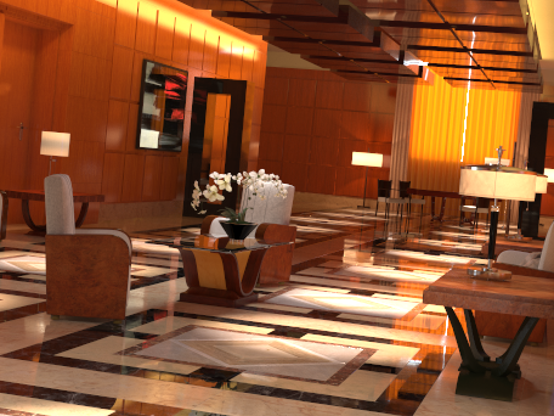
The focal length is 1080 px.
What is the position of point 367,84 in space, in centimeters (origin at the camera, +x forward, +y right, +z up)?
(3004, 254, 346)

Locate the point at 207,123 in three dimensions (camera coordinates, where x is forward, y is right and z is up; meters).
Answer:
(19.21, -1.25, 1.51)

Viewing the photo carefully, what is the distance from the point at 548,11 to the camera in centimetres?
1880

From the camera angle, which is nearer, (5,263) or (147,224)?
(5,263)

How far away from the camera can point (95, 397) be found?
17.1 ft

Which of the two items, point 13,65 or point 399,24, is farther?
point 399,24

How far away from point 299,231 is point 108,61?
14.5ft

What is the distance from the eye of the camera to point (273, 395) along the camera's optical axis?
558 centimetres

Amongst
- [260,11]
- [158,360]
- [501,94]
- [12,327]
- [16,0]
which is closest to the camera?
[158,360]

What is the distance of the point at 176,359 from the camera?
6308 mm

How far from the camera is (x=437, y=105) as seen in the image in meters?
29.4

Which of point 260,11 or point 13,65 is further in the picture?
point 260,11

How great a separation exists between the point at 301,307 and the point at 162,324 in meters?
1.77

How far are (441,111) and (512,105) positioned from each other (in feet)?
6.23

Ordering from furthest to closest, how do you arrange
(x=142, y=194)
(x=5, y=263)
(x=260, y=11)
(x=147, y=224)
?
(x=142, y=194) → (x=147, y=224) → (x=260, y=11) → (x=5, y=263)

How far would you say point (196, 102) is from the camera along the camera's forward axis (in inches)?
753

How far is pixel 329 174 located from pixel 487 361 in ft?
78.4

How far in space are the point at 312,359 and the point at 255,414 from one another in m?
1.55

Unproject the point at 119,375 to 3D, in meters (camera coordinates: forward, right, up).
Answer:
(5.75, -0.83, -0.88)

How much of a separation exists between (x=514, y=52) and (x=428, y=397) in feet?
43.6

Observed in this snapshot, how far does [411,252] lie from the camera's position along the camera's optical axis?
1568 centimetres

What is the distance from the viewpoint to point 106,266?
23.7 ft

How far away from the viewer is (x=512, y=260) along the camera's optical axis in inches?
376
